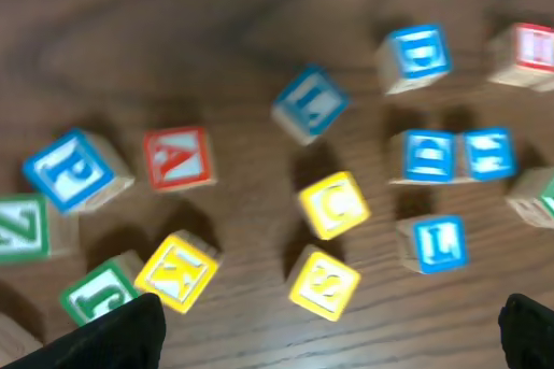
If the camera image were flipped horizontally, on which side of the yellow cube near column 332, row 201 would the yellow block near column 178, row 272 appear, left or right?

Right

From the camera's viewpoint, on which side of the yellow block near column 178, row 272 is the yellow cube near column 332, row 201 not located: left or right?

Left

